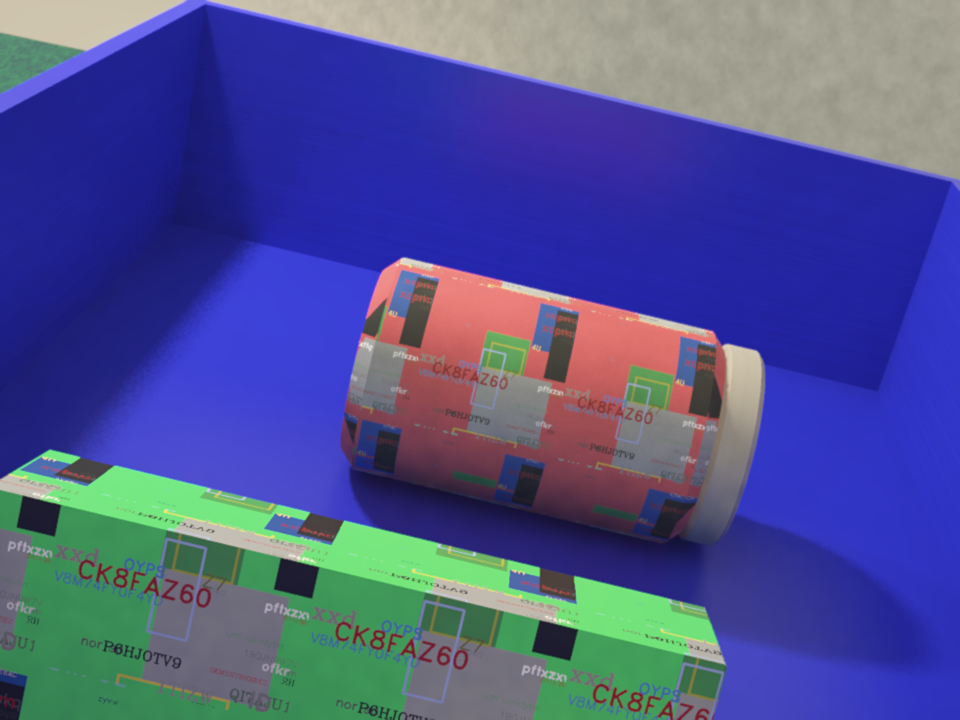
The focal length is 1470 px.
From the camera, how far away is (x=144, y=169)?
69.6cm

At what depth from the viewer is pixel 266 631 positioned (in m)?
0.326

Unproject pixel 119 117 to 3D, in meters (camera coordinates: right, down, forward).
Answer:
(-0.156, -0.105, 0.636)

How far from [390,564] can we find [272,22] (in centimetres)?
46.0

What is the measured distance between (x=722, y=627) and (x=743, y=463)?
5.8 cm

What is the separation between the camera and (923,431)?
68.2cm

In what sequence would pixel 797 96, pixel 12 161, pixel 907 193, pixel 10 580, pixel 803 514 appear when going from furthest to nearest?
pixel 797 96 → pixel 907 193 → pixel 803 514 → pixel 12 161 → pixel 10 580

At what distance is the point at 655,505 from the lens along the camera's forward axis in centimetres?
53.1

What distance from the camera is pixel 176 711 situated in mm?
330

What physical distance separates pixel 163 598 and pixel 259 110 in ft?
1.527

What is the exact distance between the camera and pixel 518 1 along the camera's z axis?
4954 mm

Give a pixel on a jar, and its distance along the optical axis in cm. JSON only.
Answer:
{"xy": [552, 405], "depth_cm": 52.2}

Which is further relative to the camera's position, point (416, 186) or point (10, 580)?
point (416, 186)

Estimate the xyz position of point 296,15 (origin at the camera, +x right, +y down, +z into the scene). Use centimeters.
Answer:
(-72.2, -135.5, 579.5)

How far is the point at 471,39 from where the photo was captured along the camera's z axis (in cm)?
513.2

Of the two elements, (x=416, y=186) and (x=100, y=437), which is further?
(x=416, y=186)

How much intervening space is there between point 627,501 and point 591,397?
0.041 metres

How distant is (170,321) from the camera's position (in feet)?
2.170
